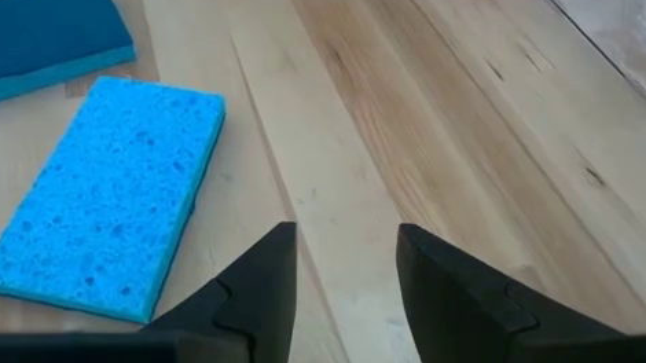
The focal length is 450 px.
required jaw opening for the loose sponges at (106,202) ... 67 millimeters
